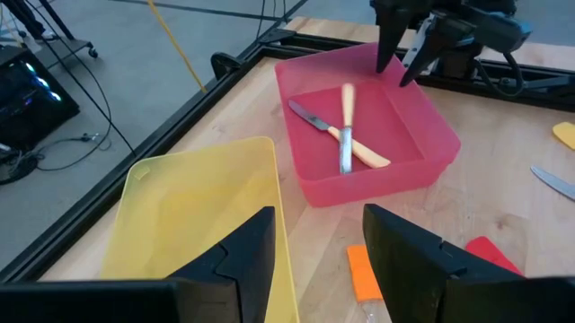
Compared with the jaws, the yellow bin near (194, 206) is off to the left.
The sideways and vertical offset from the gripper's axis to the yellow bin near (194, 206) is 0.141 m to the left and 0.134 m down.
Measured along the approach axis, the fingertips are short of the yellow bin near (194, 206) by 0.256 m.
